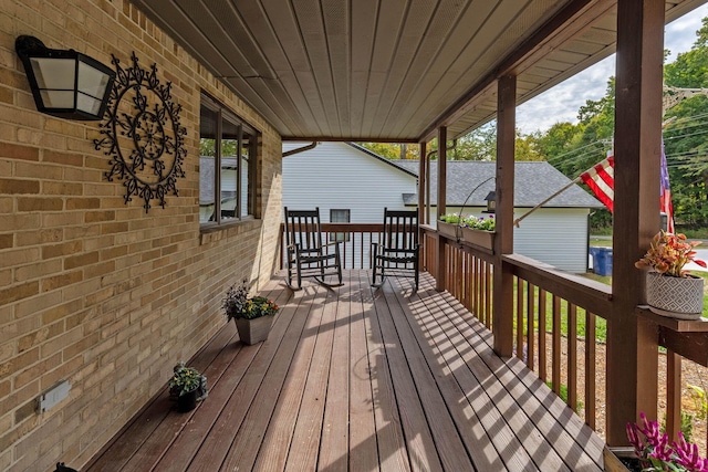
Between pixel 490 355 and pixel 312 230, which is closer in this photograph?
pixel 490 355

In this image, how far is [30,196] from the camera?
1354 mm

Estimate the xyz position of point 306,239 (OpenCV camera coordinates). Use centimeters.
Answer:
(-72, 5, 568)

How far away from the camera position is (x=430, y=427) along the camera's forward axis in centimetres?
193

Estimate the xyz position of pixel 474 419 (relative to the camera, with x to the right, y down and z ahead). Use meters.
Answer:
(0.64, 0.98, 1.99)

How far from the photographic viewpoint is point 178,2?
6.44 ft

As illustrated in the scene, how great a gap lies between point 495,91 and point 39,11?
9.94 ft

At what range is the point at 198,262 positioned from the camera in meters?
2.89

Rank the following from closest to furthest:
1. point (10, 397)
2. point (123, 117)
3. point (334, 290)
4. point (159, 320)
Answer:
1. point (10, 397)
2. point (123, 117)
3. point (159, 320)
4. point (334, 290)

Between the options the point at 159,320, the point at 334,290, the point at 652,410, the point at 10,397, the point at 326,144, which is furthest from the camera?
the point at 326,144

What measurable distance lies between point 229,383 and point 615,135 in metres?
2.53

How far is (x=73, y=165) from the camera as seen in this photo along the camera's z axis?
157 centimetres

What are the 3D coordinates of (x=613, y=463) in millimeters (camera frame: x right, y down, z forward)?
(841, 739, 1209)

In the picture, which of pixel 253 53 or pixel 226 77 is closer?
pixel 253 53

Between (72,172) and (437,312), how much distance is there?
132 inches

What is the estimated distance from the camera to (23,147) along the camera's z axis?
1.33 meters

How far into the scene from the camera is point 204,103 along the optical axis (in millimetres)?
3090

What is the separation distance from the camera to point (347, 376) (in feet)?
8.20

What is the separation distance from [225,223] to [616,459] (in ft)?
11.2

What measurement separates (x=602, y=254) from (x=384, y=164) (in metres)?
7.52

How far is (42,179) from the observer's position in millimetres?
1409

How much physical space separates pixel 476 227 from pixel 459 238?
17.3 inches

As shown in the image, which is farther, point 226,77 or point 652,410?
point 226,77
